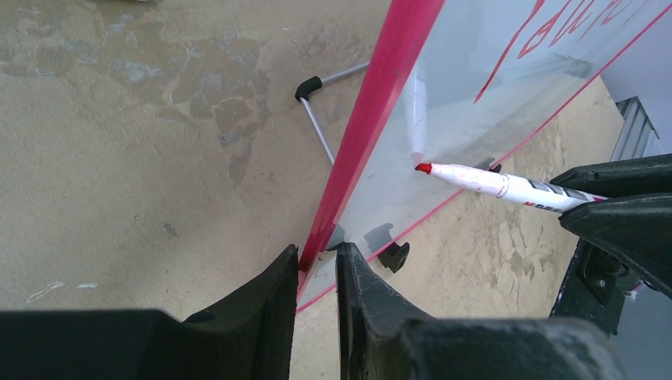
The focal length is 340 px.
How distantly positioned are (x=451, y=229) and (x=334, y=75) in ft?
0.624

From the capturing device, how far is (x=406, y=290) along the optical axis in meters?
0.310

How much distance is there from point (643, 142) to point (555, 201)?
668 millimetres

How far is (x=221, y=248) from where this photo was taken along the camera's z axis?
0.777ft

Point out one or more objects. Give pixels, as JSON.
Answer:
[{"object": "wire stand leg", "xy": [318, 132]}]

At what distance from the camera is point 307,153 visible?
0.280m

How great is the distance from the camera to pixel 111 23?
0.222 meters

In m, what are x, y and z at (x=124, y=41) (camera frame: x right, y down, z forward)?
(-0.144, -0.101, 0.224)

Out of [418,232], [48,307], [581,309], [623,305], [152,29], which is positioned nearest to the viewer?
[48,307]

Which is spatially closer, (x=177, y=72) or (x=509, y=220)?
(x=177, y=72)

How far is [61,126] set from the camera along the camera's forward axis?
20.1cm

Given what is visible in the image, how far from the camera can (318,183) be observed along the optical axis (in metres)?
0.281

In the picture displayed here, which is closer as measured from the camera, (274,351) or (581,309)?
(274,351)

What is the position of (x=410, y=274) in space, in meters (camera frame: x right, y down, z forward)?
(0.063, 0.075, 0.314)

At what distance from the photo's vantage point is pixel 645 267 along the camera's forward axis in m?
0.135

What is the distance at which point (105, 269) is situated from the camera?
202 mm

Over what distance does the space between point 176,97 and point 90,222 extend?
0.319ft

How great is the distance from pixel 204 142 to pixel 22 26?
0.118 m
